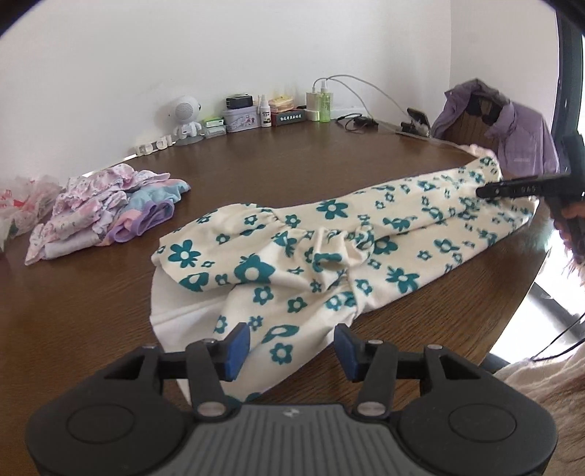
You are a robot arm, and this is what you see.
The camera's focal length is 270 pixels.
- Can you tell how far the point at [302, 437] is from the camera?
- Seen from the camera, the point at [302, 437] lies at a depth of 2.0 in.
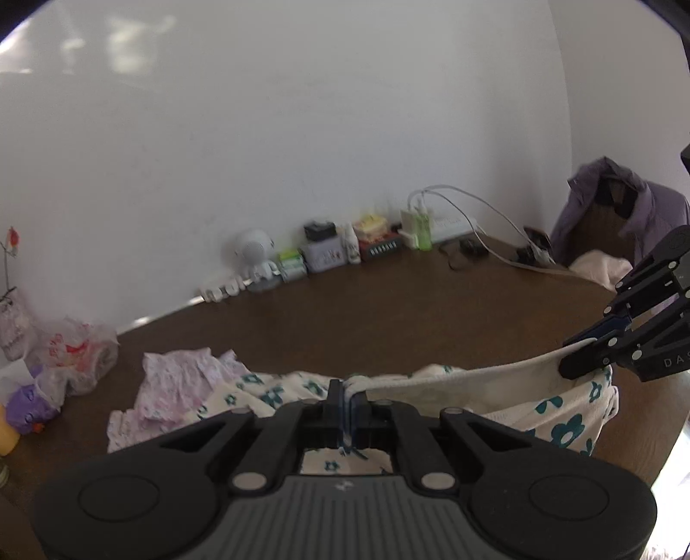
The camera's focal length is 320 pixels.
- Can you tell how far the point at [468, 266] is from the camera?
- Seen from the camera, the point at [468, 266] lies at a depth of 24.6 in.
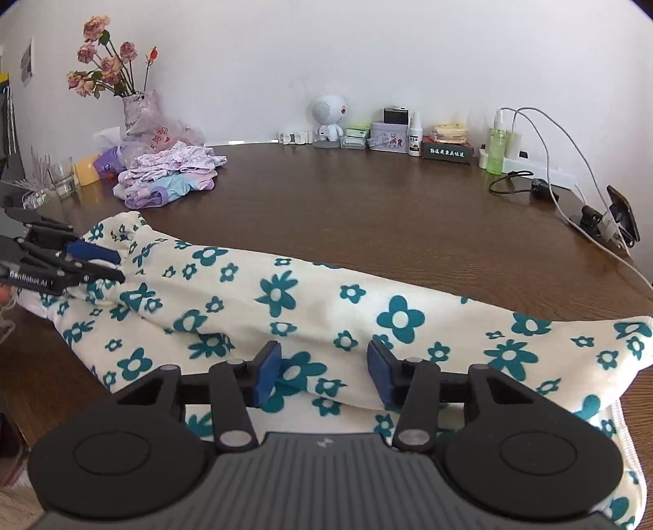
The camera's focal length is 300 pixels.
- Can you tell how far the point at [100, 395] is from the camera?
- Seen from the camera, the point at [100, 395] lies at a depth of 5.7 in.
